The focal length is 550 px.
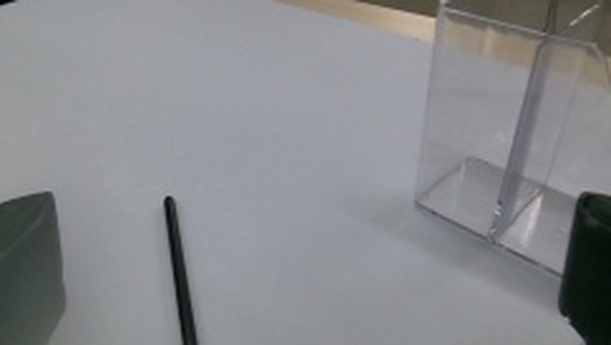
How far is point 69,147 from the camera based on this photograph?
321 millimetres

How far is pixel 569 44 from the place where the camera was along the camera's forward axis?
19.1 centimetres

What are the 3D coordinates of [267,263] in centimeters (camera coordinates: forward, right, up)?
(24.4, -1.7, -4.1)

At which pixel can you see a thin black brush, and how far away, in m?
(184,321), 0.212 m

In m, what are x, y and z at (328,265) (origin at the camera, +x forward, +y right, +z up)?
(0.242, 0.009, -0.041)

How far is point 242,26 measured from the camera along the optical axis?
471 millimetres

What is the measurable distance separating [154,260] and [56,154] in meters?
0.117

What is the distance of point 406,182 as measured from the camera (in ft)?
0.956

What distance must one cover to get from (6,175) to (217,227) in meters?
0.136

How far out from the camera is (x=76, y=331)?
0.695 ft

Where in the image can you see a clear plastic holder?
(597, 117)

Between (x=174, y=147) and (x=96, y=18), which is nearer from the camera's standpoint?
(x=174, y=147)

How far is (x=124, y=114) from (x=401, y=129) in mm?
178

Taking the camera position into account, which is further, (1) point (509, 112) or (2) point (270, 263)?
(2) point (270, 263)

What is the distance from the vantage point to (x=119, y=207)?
275 millimetres

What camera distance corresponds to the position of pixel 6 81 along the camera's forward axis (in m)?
0.393

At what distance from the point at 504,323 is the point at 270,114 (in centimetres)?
19.1

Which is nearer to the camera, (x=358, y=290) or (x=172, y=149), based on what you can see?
(x=358, y=290)

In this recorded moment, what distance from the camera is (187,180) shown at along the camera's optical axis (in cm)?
29.4
